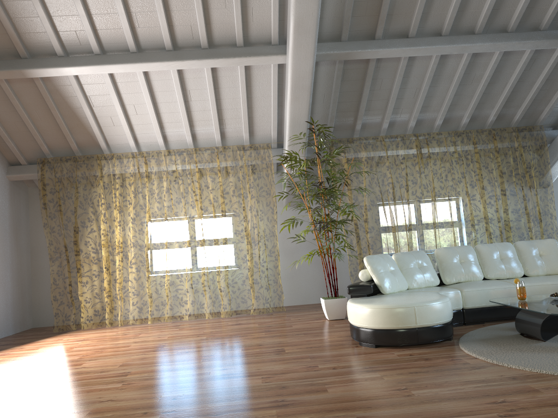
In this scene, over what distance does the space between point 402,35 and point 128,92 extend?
363 centimetres

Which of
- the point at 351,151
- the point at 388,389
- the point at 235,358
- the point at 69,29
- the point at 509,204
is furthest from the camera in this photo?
the point at 351,151

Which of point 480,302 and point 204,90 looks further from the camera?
point 204,90

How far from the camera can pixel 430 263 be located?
214 inches

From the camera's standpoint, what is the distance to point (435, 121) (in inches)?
297

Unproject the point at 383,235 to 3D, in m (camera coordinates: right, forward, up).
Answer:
(2.74, 12.70, -0.71)

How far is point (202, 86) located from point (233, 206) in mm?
8074

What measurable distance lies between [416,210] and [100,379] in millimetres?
10199

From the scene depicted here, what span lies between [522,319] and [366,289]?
135cm

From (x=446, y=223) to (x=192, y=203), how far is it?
24.1 feet

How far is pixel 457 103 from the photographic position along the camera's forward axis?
722 cm

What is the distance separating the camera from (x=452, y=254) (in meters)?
5.45

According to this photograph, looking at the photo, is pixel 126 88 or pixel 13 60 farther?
pixel 126 88

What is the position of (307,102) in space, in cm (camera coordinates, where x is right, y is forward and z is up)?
(35, 609, 135)

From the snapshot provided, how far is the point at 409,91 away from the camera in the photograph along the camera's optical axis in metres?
6.91

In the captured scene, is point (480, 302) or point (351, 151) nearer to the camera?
point (480, 302)

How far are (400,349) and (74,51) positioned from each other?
4.96m

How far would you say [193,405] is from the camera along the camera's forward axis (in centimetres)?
293

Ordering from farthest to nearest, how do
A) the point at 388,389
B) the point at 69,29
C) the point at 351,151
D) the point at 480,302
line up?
the point at 351,151 → the point at 69,29 → the point at 480,302 → the point at 388,389

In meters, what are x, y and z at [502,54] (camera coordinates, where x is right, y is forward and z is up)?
(2.97, 6.42, 2.05)

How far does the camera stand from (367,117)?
24.0 feet

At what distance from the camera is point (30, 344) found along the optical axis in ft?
19.7

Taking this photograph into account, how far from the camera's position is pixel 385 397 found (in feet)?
9.19
